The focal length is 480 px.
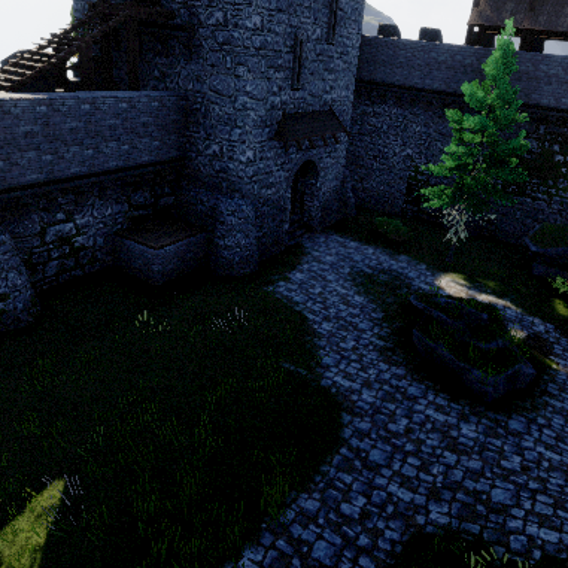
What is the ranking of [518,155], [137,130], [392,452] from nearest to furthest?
[392,452]
[137,130]
[518,155]

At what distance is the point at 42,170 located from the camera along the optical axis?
51.6ft

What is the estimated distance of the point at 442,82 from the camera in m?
26.4

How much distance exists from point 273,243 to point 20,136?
35.9ft

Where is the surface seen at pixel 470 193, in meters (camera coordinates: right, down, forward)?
(8.39, -4.09, 20.39)

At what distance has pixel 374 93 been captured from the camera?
2923 cm

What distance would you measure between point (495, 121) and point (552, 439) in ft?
43.9

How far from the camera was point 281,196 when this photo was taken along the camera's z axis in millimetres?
22379

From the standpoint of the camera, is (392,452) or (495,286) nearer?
(392,452)

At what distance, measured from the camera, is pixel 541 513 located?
31.1 feet

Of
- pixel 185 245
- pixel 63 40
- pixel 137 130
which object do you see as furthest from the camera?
pixel 185 245

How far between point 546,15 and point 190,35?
734 inches

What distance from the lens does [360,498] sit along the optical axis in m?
10.5

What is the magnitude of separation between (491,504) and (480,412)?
126 inches

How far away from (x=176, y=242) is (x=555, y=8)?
901 inches

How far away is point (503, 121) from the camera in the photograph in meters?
18.9

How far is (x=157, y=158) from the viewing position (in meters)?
19.5

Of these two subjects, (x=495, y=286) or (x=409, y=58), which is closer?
(x=495, y=286)

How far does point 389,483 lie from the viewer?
10854mm

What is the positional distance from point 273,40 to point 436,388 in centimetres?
1421

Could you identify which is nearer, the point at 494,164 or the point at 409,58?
the point at 494,164

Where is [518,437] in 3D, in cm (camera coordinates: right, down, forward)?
(599, 388, 1187)

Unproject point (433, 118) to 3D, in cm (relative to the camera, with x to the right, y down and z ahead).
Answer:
(920, -1015, 2782)
